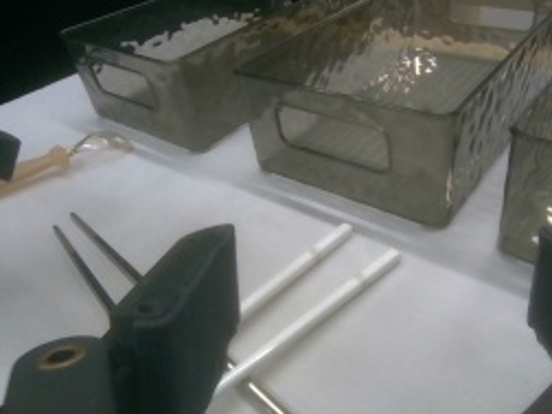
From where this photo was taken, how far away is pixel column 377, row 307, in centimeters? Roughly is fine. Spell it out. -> twenty-four centimetres
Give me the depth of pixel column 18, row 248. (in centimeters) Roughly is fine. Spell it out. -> thirty-three centimetres
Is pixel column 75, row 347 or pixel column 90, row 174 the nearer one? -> pixel column 75, row 347
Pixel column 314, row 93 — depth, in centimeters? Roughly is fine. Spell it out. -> twenty-seven centimetres
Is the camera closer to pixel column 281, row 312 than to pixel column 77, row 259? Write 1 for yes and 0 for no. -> 1
